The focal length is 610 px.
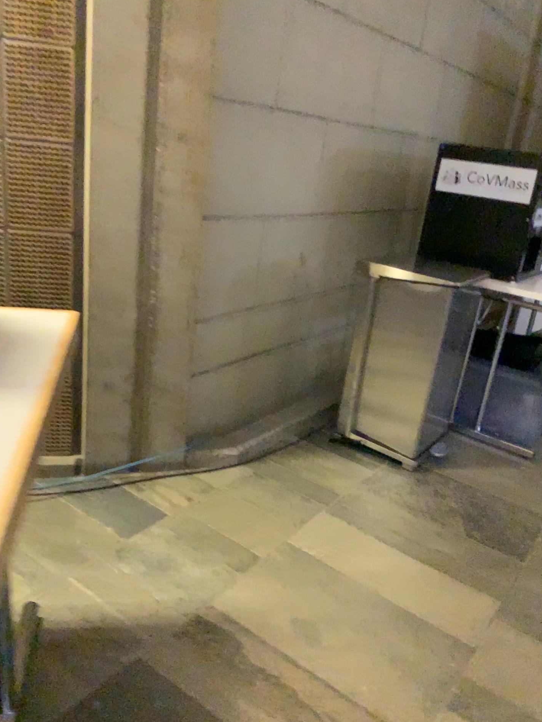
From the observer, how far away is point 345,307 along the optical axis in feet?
10.3

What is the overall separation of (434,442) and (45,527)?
1608mm

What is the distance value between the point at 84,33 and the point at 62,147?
310 millimetres

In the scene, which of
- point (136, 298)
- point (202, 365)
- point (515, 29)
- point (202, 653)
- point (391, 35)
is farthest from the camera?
point (515, 29)

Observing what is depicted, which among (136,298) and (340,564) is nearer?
(340,564)

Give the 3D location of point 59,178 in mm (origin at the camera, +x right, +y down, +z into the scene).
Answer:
(-617, -532, 1762)

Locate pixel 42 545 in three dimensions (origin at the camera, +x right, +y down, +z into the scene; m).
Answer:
(-0.65, 0.52, 1.72)

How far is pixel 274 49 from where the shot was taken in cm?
218

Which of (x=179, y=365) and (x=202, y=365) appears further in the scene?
(x=202, y=365)

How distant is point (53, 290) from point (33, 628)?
955 mm

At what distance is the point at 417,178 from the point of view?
3460 millimetres

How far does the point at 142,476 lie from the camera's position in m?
2.10

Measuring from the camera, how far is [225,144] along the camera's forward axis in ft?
7.00

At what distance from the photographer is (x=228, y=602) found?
1587mm

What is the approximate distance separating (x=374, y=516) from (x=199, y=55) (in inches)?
60.6

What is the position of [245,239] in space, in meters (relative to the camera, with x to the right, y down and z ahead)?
(-0.10, -0.48, 2.39)

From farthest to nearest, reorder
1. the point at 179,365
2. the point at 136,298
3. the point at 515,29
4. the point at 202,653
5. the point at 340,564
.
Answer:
the point at 515,29 → the point at 179,365 → the point at 136,298 → the point at 340,564 → the point at 202,653

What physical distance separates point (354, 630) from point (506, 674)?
0.37 metres

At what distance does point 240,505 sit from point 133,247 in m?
0.90

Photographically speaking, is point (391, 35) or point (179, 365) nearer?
point (179, 365)

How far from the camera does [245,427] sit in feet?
8.17

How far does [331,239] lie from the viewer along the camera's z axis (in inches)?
114

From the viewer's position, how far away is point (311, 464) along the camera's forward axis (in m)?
2.34
